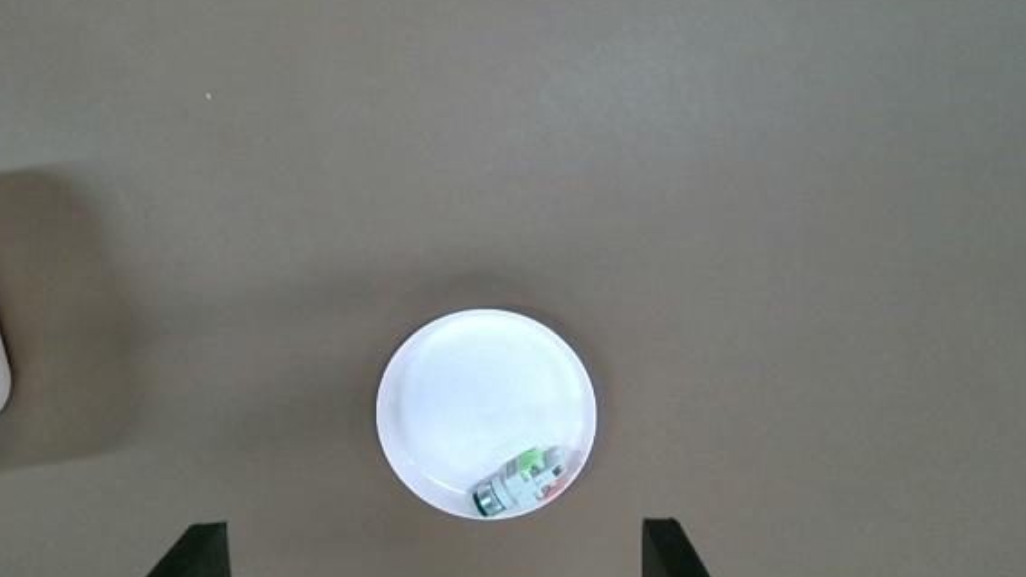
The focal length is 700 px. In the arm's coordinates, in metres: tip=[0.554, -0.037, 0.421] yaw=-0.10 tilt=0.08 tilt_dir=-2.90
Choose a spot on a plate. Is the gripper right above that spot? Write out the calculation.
Plate: at (484, 386)
Where the gripper would land: (500, 278)
Gap right in the picture: about -0.015 m
Gap up in the picture: about -0.092 m
Picture right, in the arm's axes = (cos(yaw), sin(yaw)) = (cos(-0.10), sin(-0.10)) = (0.995, -0.100)
Picture up, in the arm's axes = (-sin(yaw), cos(yaw)) = (0.100, 0.995)
Move = gap right * picture right + gap up * picture up = -0.015 * (0.995, -0.100) + (-0.092) * (0.100, 0.995) = (-0.024, -0.090) m
Goal = tip + move = (0.554, -0.037) + (-0.024, -0.090) = (0.530, -0.127) m
Length of the move = sqrt((-0.024)^2 + (-0.090)^2) = 0.093 m
Lined up (within 0.02 m)? 0.093 >= 0.02, so no
